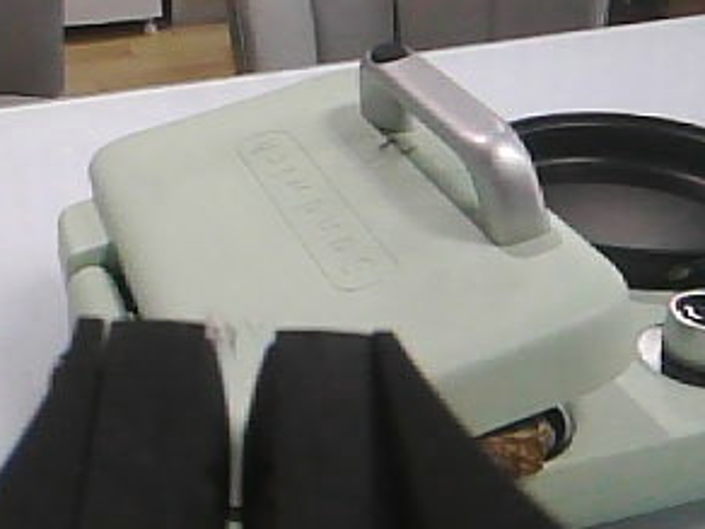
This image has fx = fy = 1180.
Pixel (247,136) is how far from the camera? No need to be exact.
56 cm
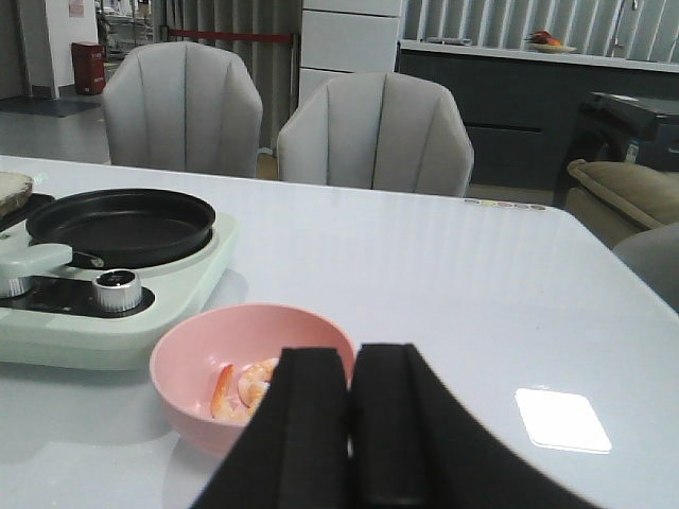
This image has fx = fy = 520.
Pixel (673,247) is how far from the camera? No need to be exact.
67 cm
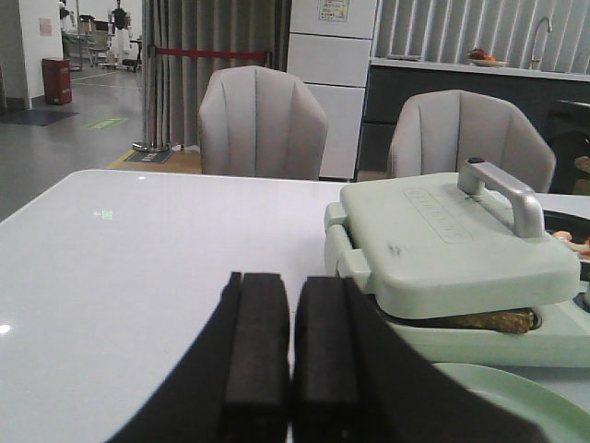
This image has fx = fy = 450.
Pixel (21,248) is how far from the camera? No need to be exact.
56 cm
